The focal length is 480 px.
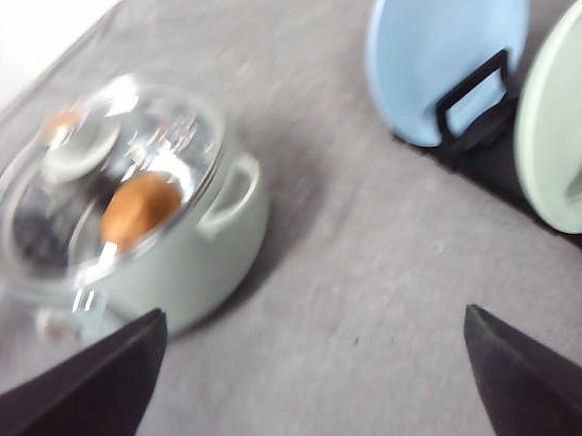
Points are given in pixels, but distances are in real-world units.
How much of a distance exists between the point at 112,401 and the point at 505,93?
0.512 meters

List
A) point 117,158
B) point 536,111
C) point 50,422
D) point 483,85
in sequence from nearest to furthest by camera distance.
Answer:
1. point 50,422
2. point 536,111
3. point 483,85
4. point 117,158

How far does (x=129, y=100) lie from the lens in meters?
0.511

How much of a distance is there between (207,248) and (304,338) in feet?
0.397

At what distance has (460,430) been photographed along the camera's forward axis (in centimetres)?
35.5

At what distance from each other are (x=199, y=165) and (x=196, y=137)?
0.044m

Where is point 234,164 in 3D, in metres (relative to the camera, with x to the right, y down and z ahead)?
(-0.050, -0.048, 0.427)

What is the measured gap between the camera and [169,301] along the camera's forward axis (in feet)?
1.381

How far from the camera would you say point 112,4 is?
1046mm

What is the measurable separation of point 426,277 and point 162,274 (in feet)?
0.765

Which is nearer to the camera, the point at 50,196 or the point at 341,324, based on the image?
the point at 341,324

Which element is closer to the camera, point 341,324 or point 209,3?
point 341,324

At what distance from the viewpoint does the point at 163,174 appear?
55.7cm

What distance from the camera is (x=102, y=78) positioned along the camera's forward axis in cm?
84.1

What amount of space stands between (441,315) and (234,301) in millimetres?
202

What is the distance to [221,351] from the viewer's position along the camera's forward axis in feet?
1.501

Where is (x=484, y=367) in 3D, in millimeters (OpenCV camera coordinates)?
(46, 35, 112)

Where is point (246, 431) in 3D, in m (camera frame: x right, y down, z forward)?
(-0.037, 0.177, 0.404)

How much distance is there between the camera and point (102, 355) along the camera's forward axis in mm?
100

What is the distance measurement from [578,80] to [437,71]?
15.5cm

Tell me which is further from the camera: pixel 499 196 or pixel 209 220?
pixel 499 196

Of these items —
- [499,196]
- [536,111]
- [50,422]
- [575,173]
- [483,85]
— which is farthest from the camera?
[483,85]

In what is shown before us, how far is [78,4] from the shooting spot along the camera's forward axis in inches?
40.70
